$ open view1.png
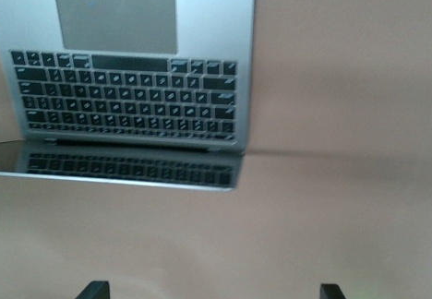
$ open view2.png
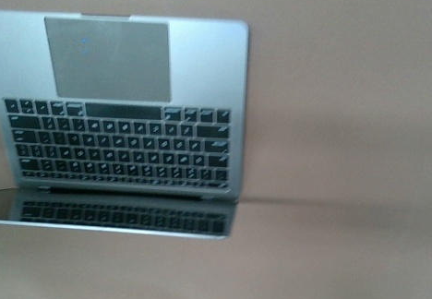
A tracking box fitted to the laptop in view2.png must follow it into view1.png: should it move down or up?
up
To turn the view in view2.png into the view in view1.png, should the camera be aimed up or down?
down
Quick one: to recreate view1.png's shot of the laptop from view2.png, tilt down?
yes
